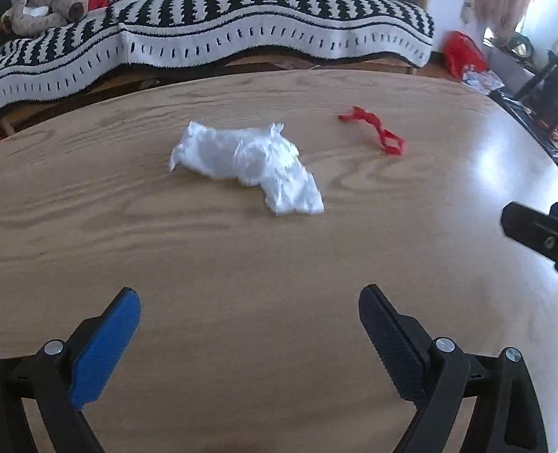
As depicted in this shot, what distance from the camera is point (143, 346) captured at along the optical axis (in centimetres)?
13.7

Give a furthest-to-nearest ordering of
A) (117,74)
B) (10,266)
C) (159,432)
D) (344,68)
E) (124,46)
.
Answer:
(344,68)
(117,74)
(124,46)
(10,266)
(159,432)

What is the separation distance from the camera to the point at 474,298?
0.547ft

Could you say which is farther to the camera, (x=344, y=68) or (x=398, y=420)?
(x=344, y=68)

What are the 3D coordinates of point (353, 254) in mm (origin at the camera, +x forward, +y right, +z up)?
(183, 51, -19)

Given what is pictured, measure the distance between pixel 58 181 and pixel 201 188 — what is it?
5.95 inches

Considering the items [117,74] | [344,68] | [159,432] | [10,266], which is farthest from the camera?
[344,68]

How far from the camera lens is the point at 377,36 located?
70.8cm

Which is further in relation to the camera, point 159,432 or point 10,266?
point 10,266

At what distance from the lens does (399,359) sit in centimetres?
7.6

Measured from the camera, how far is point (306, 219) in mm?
197

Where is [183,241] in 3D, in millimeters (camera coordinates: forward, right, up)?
(179, -63, -10)

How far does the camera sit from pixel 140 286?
0.158 m

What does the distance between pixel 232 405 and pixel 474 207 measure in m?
0.253

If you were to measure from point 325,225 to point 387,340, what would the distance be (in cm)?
11.6

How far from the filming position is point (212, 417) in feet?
0.394

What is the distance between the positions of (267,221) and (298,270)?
0.042 meters

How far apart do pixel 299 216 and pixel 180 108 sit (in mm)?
185

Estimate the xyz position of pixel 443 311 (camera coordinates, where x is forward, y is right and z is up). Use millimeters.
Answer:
(161, 114, -59)

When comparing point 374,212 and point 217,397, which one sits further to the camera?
point 374,212

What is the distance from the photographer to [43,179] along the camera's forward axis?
203mm

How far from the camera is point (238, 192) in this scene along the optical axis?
8.13 inches

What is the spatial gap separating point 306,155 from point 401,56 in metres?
0.871
